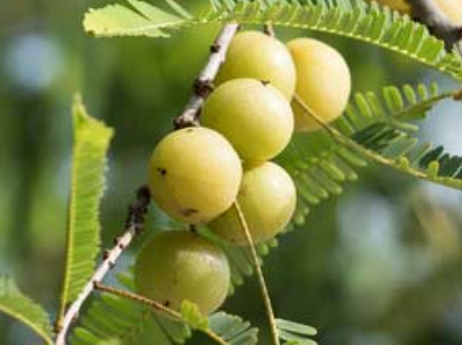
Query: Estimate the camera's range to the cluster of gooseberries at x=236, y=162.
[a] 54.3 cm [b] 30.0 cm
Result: [a] 54.3 cm
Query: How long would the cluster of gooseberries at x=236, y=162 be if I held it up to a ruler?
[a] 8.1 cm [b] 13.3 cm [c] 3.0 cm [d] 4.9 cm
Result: [a] 8.1 cm
